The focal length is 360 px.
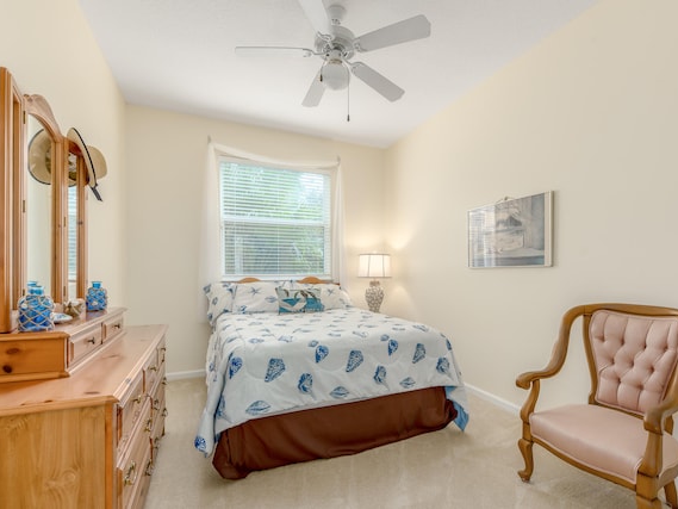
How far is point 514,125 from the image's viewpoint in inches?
108

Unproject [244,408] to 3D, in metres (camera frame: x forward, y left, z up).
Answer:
(1.85, 0.49, -0.80)

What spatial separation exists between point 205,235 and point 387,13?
98.8 inches

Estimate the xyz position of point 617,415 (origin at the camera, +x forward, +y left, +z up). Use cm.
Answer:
(174, -136, -79)

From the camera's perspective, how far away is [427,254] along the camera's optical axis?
3761 mm

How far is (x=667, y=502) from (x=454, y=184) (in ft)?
8.34

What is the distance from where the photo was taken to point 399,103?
3.37 metres

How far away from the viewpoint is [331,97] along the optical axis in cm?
323

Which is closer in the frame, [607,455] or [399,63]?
[607,455]

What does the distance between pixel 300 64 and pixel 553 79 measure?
180 centimetres

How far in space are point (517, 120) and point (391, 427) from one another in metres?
2.40

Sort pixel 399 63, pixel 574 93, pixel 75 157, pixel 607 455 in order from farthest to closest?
pixel 399 63, pixel 574 93, pixel 75 157, pixel 607 455

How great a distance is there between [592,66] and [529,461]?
2330mm

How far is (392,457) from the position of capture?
2.10 metres

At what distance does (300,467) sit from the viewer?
2.00m

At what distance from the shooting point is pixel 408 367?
2.29m

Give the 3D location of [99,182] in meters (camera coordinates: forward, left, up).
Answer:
(2.46, 1.64, 0.49)

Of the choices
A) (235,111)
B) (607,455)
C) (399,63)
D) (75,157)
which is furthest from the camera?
(235,111)

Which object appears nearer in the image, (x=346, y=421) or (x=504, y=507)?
(x=504, y=507)

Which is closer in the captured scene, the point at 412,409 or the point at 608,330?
the point at 608,330

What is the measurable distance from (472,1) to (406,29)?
22.4 inches

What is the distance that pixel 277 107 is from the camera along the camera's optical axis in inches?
136

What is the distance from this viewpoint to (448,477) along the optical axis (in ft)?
6.24
